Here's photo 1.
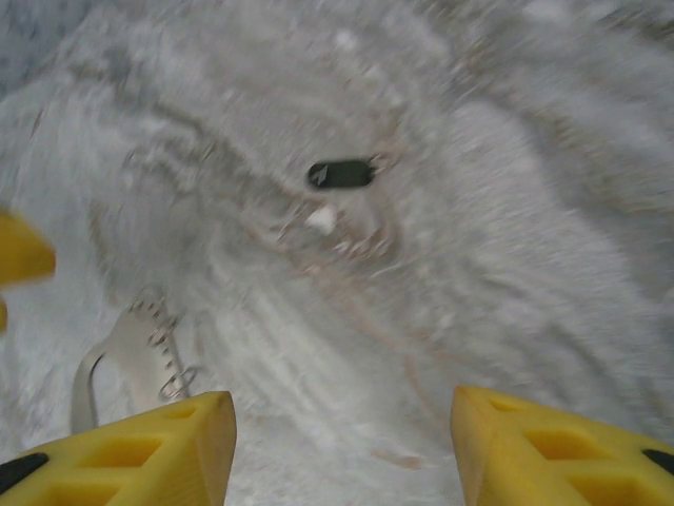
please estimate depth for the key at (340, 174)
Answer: 280 mm.
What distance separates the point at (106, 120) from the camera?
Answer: 419 mm.
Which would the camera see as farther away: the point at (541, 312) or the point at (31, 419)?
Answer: The point at (31, 419).
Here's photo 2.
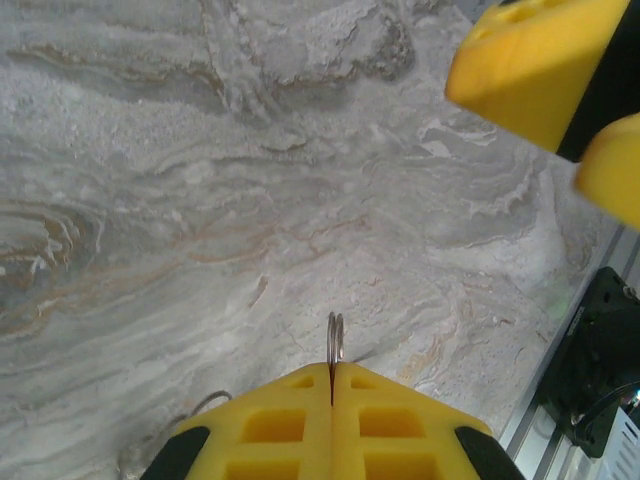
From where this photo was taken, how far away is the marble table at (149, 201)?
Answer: 248 mm.
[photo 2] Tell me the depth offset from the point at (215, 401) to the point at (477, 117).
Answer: 218 mm.
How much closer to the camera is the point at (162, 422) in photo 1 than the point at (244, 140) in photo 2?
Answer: 221 mm.
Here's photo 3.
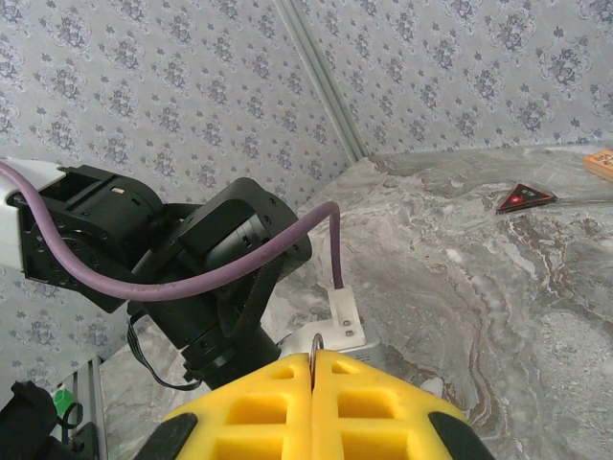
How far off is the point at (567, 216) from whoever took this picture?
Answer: 411 mm.
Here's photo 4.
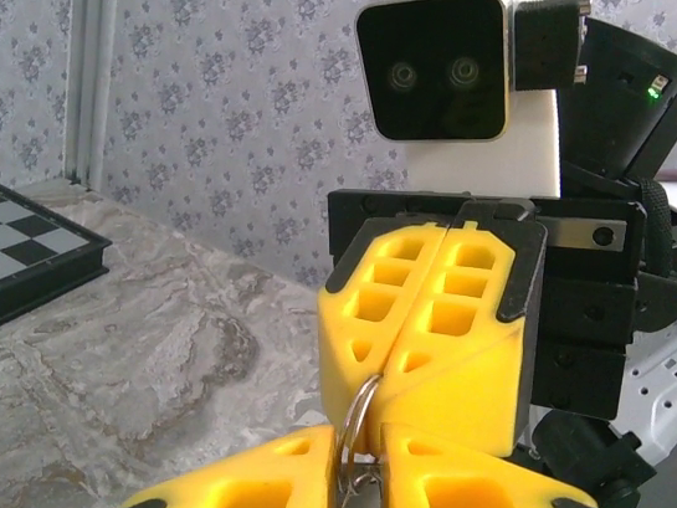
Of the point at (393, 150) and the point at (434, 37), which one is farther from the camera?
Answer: The point at (393, 150).
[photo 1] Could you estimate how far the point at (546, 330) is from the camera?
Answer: 198 mm.
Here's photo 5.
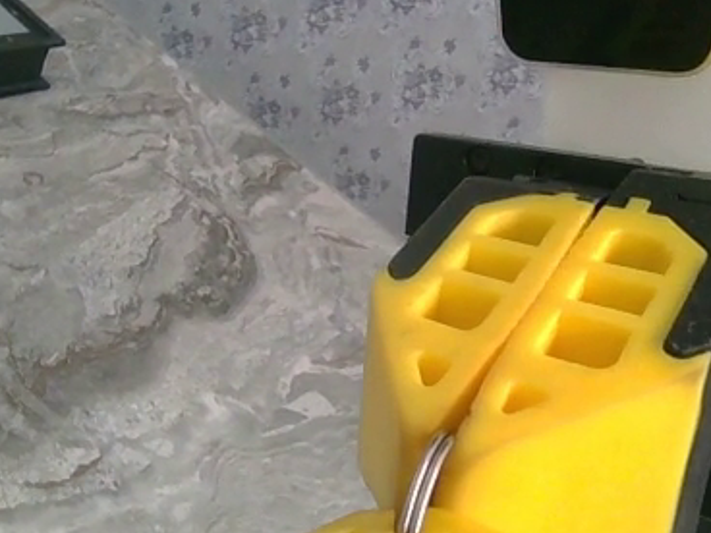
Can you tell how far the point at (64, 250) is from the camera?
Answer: 474 mm.
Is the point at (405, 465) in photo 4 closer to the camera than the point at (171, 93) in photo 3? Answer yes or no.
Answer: Yes.
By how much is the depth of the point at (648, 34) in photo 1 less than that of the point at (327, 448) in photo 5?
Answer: 217 mm.
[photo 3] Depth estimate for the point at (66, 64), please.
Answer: 630 mm.
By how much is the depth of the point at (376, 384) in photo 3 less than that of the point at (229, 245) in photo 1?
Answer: 215 mm.
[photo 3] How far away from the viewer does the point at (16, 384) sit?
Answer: 387 mm.
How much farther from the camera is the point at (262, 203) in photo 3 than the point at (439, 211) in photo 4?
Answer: 86 mm.
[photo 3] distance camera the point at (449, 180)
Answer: 607 mm.
